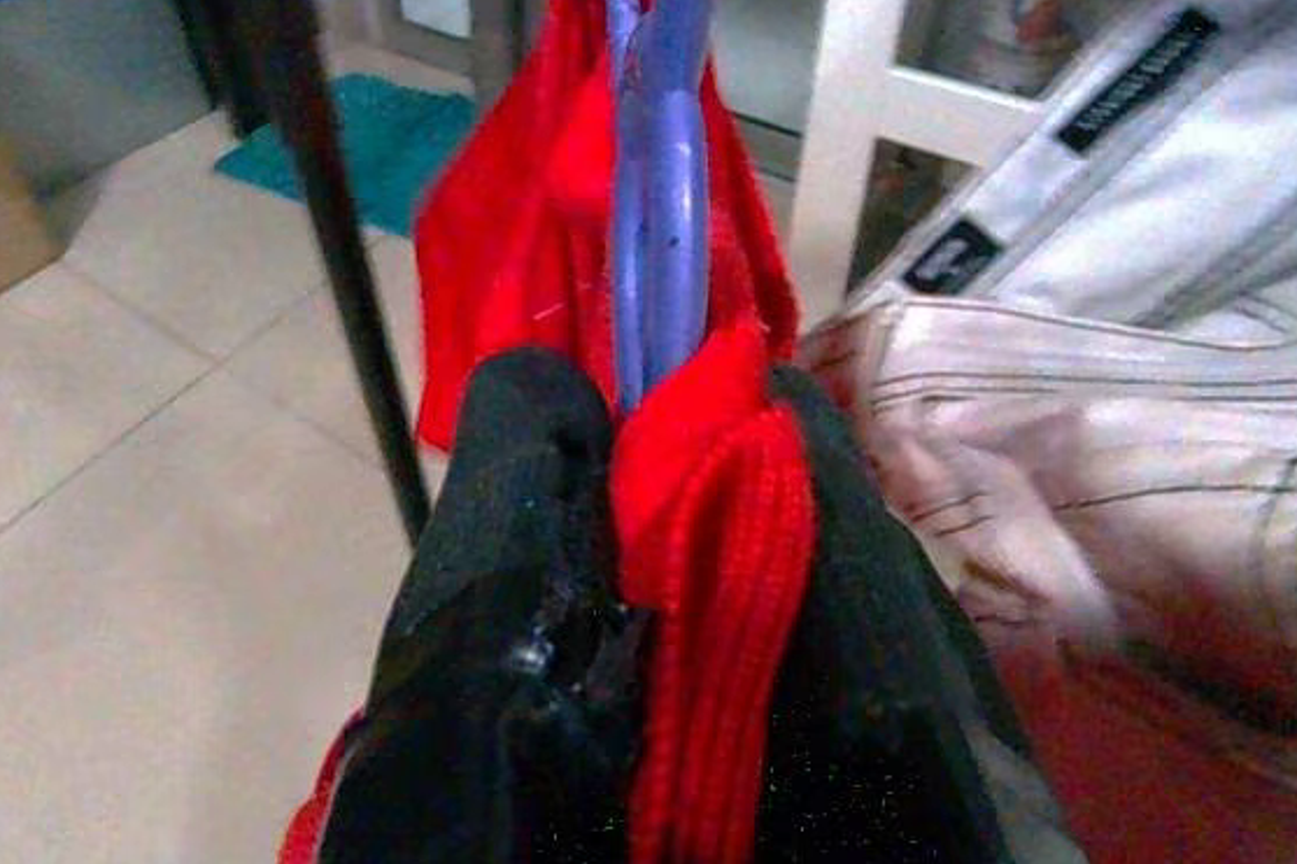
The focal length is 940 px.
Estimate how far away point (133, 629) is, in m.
0.881
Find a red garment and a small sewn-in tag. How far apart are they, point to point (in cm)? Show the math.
Red garment: at (711, 483), depth ~ 6.2 cm
Small sewn-in tag: at (1170, 54), depth ~ 29.9 cm
Difference in the image plane ~ 20.3 cm
Depth difference = 29.9 - 6.2 = 23.7 cm
Distance = sqrt(difference in the image plane**2 + depth difference**2) = sqrt(20.3**2 + 23.7**2) = 31.2 cm
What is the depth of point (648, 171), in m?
0.078
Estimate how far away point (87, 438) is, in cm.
104.1
